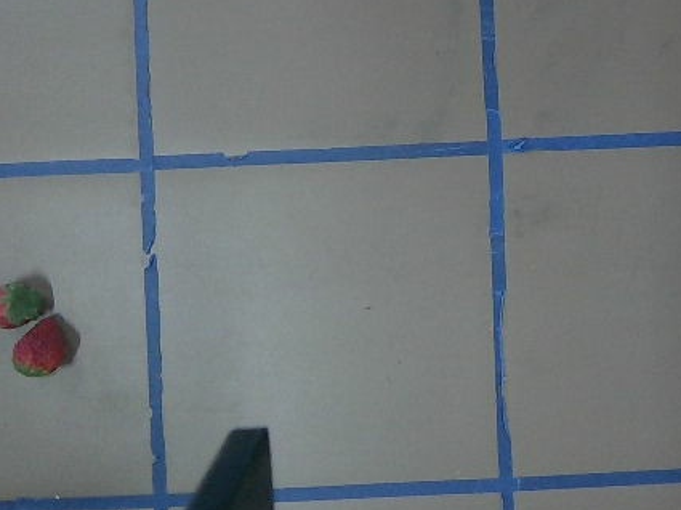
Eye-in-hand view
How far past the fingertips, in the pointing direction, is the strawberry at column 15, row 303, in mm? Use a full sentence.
Moving straight along its axis, the tool tip reaches the level of the strawberry at column 15, row 303 after 326 mm.
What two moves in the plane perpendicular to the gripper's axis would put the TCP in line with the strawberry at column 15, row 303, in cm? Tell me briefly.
You'd move 29.6 cm to the left and 6.3 cm down.
